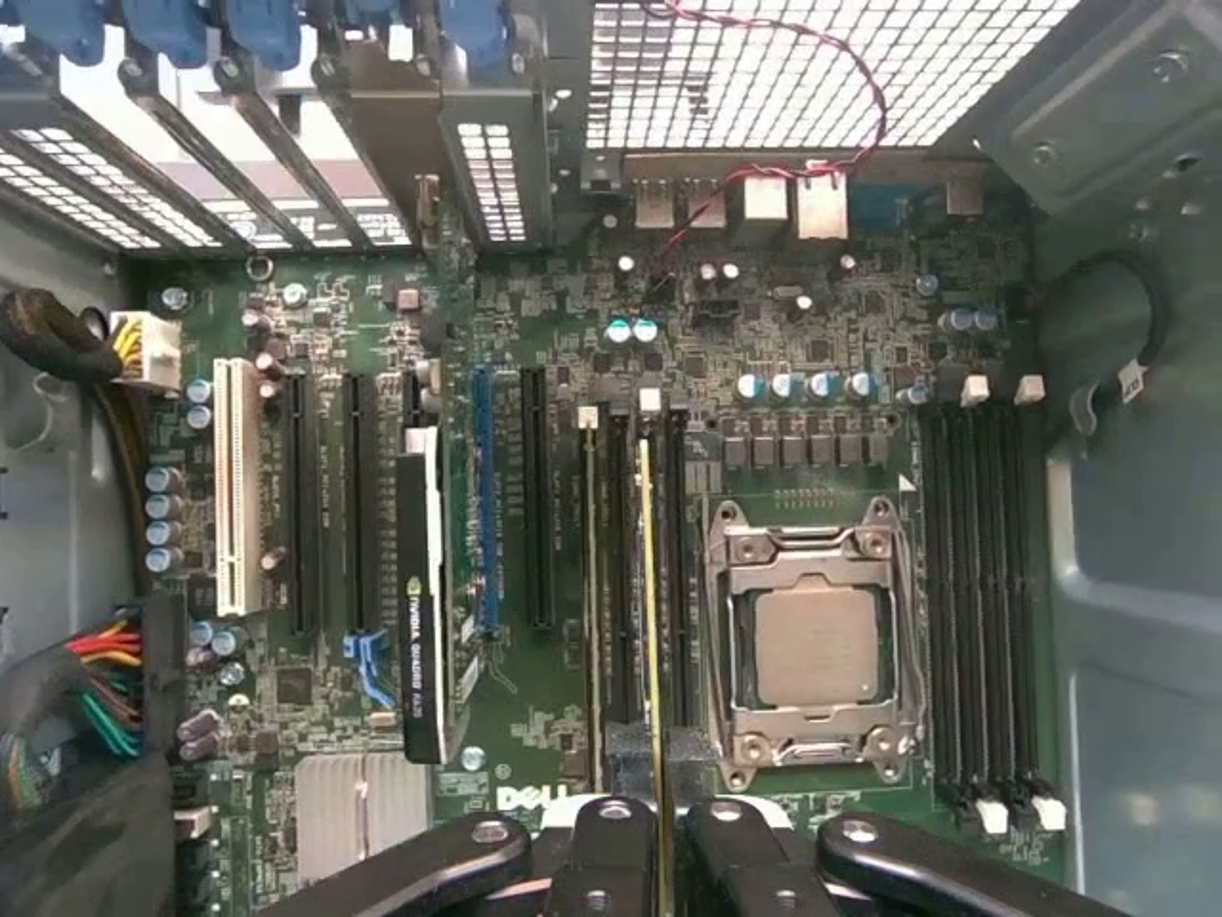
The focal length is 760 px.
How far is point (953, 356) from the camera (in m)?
0.278
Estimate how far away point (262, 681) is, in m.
0.262
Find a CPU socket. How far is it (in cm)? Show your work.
Location: (816, 667)
Edge pixels: (812, 526), (816, 763)
Size in pixels = sqrt((816 - 812)**2 + (763 - 526)**2) = 237 px
Real size ~ 8.3 cm
Depth = focal length * real size / size in pixels = 760 * 8.3 / 237 = 26.6 cm
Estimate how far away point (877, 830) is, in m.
0.109
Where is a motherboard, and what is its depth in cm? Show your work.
Location: (524, 524)
Edge pixels: (159, 577), (1037, 540)
Size in pixels = sqrt((1037 - 159)**2 + (577 - 540)**2) = 879 px
Real size ~ 31.1 cm
Depth = focal length * real size / size in pixels = 760 * 31.1 / 879 = 26.9 cm
